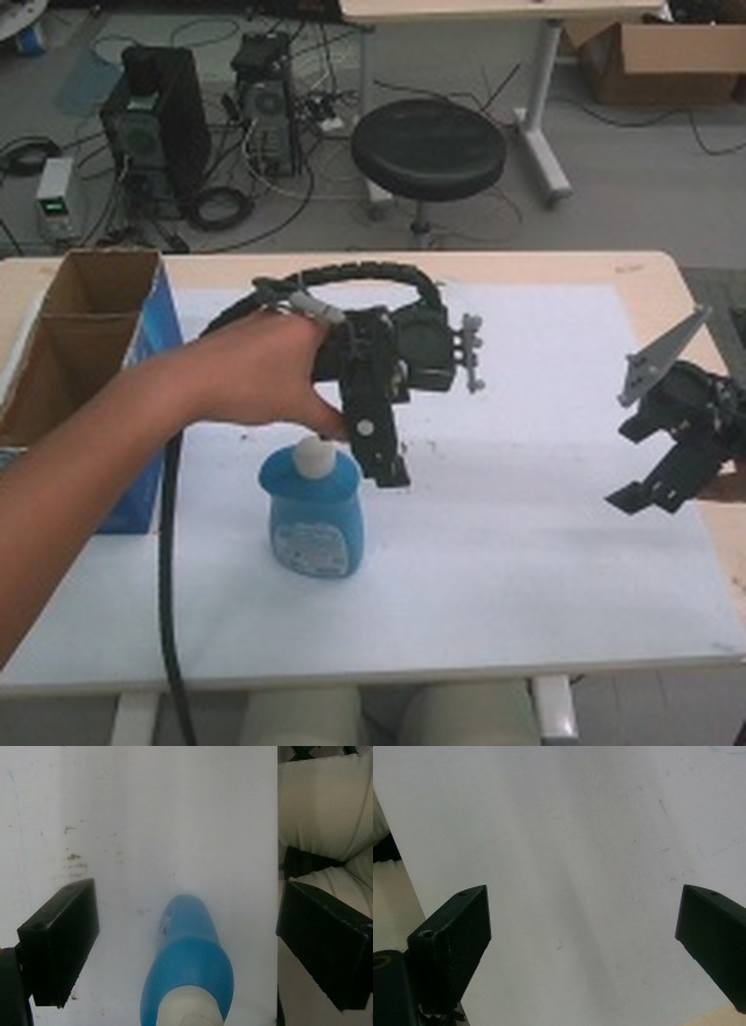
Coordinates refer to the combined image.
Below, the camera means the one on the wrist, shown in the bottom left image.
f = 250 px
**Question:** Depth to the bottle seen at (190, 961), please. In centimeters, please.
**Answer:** Depth: 14.1 centimeters.

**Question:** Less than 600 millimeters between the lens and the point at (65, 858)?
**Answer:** yes

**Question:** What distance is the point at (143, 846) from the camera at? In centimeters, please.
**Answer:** That's 29.2 centimeters.

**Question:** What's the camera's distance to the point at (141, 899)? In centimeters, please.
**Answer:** It's roughly 29.9 centimeters from the lens.

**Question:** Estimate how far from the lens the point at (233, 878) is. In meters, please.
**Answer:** 0.302 meters, roughly.

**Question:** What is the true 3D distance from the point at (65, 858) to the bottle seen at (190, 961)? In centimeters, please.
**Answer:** ~22.1 centimeters

